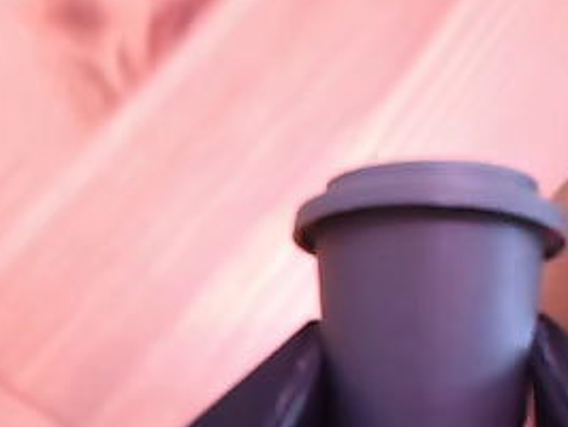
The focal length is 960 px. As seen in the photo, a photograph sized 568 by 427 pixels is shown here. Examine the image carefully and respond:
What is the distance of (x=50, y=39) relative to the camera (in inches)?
8.86

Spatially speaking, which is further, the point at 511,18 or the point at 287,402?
the point at 511,18

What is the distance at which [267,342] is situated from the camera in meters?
0.200

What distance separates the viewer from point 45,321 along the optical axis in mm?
200

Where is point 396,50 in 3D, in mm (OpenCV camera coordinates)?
(27, -39, 229)

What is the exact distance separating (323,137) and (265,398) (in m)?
0.119

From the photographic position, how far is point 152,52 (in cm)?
22.5

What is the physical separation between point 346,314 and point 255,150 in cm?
10.6

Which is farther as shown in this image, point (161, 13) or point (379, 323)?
point (161, 13)

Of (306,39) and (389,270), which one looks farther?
(306,39)

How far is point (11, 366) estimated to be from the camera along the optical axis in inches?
7.71

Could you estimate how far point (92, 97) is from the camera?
220 mm

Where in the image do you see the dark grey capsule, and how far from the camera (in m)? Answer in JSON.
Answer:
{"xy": [428, 342], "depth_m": 0.109}

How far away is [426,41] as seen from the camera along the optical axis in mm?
230

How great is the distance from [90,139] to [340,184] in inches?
4.38

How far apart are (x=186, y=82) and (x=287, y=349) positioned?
11.4 cm

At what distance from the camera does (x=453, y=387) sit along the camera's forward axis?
10.8 cm

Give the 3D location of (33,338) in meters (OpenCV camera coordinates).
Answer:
(-0.049, 0.024, 0.198)
